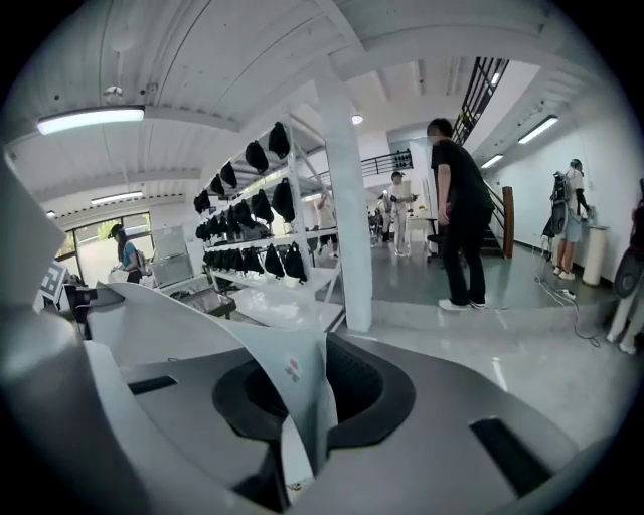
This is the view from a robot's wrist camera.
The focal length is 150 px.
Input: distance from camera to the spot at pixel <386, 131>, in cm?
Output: The spot at pixel <386, 131> sits about 527.3 cm away.
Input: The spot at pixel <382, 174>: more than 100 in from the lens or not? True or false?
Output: true
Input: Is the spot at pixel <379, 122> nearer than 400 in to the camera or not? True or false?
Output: true
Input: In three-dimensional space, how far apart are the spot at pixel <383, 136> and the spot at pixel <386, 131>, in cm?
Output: ~36.1 cm
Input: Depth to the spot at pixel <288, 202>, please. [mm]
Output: The camera is 903 mm from the spot at pixel <288, 202>.
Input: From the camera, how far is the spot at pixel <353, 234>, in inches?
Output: Its depth is about 49.4 in.
